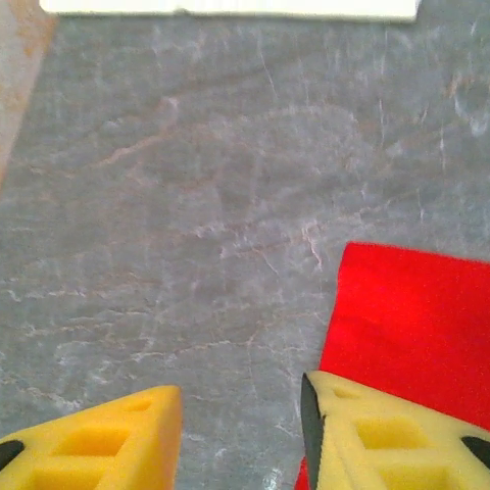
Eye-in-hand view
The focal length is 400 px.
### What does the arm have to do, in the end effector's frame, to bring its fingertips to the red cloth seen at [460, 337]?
Right by 8.5 centimeters, down by 2.6 centimeters and forward by 5.5 centimeters

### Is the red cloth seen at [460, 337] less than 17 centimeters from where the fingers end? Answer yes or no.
Yes

